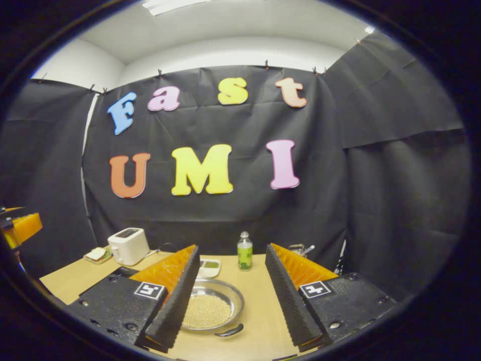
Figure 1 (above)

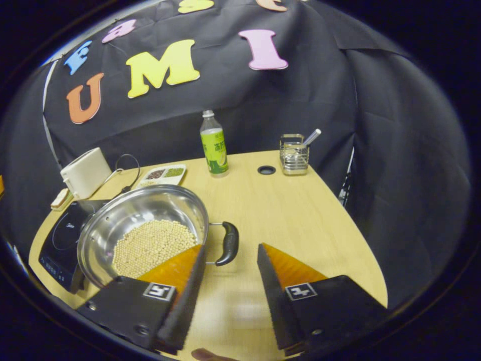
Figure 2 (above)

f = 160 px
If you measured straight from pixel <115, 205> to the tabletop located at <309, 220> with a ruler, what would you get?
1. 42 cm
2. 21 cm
1
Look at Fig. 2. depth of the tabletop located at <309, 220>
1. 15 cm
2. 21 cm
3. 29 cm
3
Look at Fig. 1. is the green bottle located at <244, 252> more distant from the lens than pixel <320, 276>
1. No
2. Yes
2
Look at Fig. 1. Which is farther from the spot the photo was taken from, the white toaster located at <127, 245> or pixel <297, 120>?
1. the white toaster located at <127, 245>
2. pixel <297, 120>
2
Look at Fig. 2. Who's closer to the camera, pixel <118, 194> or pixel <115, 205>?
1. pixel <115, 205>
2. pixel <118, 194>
1
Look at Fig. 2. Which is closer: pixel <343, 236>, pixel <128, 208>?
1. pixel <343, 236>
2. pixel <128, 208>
1
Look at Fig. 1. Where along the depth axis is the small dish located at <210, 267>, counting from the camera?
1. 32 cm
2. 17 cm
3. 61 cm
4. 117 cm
3
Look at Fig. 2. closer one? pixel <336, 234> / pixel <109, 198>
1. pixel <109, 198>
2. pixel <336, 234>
2
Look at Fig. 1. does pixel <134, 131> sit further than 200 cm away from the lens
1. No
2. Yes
1
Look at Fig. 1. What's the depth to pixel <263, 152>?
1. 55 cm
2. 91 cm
2
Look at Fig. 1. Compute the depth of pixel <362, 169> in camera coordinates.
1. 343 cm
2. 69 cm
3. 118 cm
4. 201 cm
2
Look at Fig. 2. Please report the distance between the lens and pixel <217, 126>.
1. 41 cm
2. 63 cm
1
